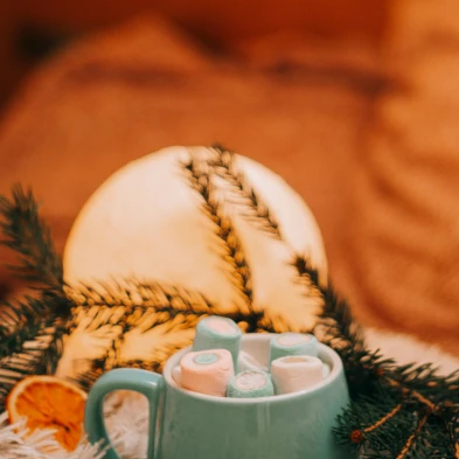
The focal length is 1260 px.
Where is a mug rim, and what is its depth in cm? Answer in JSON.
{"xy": [258, 400], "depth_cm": 56.5}
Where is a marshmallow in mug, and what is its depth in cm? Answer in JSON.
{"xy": [207, 371], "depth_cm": 57.1}
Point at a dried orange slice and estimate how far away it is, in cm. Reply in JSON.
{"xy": [49, 408], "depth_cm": 63.9}
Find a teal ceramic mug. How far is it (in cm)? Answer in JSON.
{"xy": [242, 446], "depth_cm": 56.6}
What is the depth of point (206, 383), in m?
0.571
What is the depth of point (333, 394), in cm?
58.5
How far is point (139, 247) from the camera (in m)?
0.712
